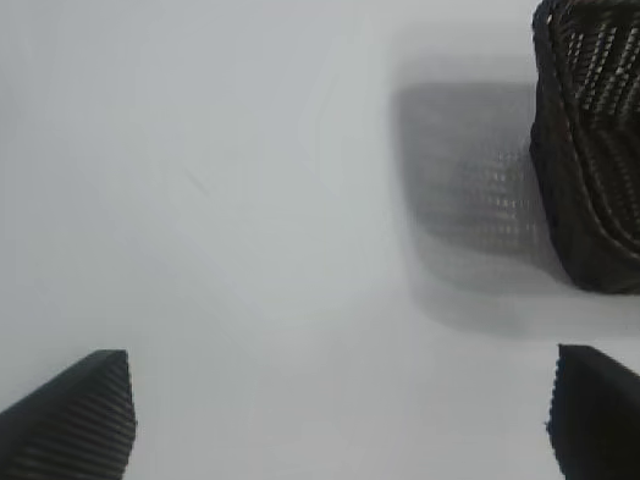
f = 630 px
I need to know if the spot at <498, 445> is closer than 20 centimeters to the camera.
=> No.
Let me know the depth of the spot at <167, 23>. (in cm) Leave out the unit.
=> 50.5
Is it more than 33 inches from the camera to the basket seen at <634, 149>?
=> No.
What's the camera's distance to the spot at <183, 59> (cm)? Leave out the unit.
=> 48.7
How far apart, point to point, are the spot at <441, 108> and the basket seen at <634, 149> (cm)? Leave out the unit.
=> 14.2
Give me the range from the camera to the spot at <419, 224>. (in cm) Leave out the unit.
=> 41.6
